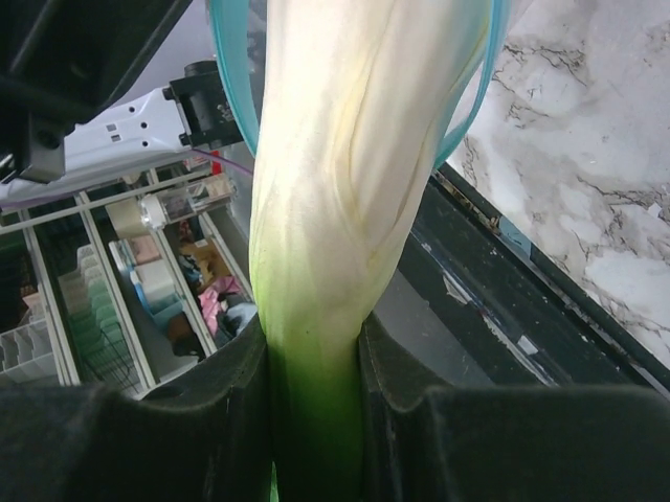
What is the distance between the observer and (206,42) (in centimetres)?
67.7

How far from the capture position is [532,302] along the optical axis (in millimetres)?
314

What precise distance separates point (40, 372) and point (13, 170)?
235.7 centimetres

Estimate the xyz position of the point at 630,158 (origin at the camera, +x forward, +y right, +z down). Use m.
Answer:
(0.216, 0.156, -0.051)

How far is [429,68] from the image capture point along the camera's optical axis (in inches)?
3.48

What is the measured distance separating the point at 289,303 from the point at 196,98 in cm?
38.4

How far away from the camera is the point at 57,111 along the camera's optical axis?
11.6cm

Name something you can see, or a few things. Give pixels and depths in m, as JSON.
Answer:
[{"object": "leafy toy vegetable", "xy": [356, 157], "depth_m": 0.093}]

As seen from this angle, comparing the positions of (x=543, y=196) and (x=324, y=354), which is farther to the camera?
(x=543, y=196)

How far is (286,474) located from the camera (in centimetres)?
10.5

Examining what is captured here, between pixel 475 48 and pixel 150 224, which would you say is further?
pixel 150 224

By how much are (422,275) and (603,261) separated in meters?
0.190

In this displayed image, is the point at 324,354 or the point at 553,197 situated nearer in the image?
the point at 324,354

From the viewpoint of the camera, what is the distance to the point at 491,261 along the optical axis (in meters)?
0.334

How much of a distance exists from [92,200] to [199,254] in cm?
76.8

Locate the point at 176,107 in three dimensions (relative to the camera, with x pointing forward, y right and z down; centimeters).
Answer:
(41.7, -16.5, -14.9)

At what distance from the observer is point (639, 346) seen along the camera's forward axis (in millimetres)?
253

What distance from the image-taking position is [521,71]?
0.819ft
